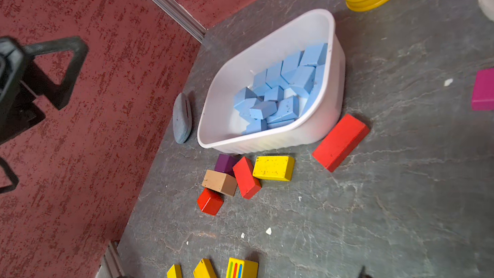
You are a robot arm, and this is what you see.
[request] Which direction, right or left in the image, do you nudge the small blue block at <263, 109> to move it farther from the red block at <349, 130>?
[reply] left
[request] Suppose a straight sweep across the picture passes the small blue block at <263, 109> and then the red block at <349, 130>. Does it end on the left or right side?
[reply] right
